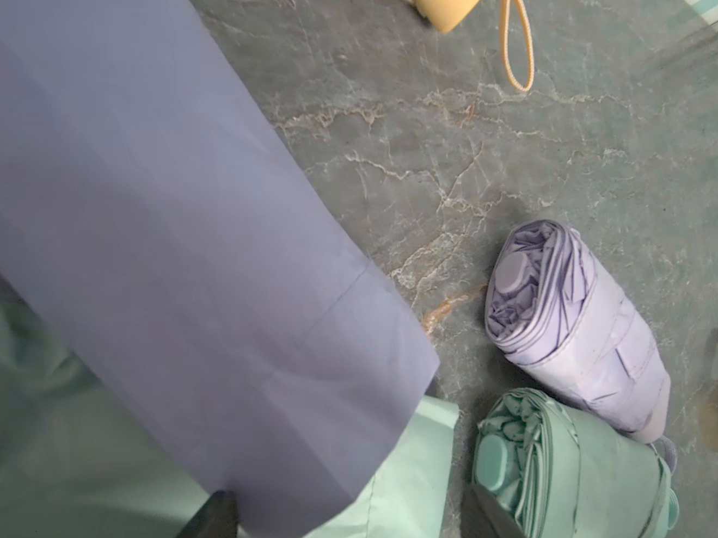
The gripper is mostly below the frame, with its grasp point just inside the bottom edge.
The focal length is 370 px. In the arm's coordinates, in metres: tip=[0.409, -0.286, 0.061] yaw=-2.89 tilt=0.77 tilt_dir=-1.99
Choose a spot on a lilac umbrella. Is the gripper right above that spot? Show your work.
Lilac umbrella: pixel (566, 327)
Where the gripper would land: (340, 511)
Gap right in the picture ~ 0.125 m
Gap up in the picture ~ 0.049 m
Picture right, in the arm's axes = (cos(yaw), sin(yaw)) = (cos(-2.89), sin(-2.89)) = (-0.969, -0.249)
Picture up, in the arm's axes = (-sin(yaw), cos(yaw)) = (0.249, -0.969)
Move = gap right * picture right + gap up * picture up = 0.125 * (-0.969, -0.249) + 0.049 * (0.249, -0.969) = (-0.109, -0.079) m
New position = tip + move = (0.409, -0.286) + (-0.109, -0.079) = (0.300, -0.365) m
Length of the move = sqrt((-0.109)**2 + (-0.079)**2) = 0.135 m
Lined up (within 0.02 m)? 0.135 >= 0.02, so no
